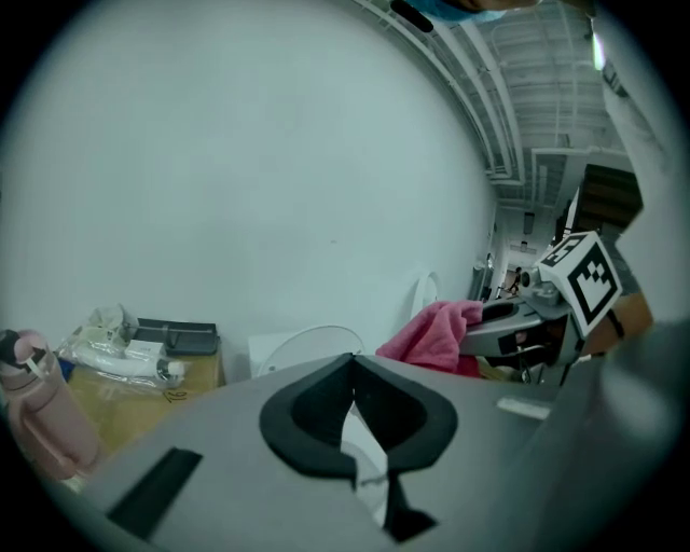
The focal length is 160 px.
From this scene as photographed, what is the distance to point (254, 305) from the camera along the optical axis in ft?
1.760

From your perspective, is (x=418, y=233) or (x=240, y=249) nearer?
(x=240, y=249)

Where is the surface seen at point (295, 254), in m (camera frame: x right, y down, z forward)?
(-0.188, -0.072, 0.583)

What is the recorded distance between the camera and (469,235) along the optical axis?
1.523m

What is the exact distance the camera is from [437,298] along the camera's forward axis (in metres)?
1.137

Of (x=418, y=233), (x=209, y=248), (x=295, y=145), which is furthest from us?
(x=418, y=233)

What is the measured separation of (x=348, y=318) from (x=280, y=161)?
0.727 meters

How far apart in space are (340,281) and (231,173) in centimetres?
57.8

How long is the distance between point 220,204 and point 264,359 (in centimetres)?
47.1

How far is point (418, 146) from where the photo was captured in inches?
31.88

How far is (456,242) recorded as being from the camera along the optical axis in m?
1.339

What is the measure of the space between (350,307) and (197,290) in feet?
2.066

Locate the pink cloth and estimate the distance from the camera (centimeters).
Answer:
(437,332), 12.8 centimeters

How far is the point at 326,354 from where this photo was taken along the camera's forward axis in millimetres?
451

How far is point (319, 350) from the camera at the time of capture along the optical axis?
0.436 m

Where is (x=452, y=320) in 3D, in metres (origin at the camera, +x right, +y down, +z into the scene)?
(0.098, 0.043, 0.134)

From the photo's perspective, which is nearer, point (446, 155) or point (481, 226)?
point (446, 155)

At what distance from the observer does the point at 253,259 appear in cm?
50.5
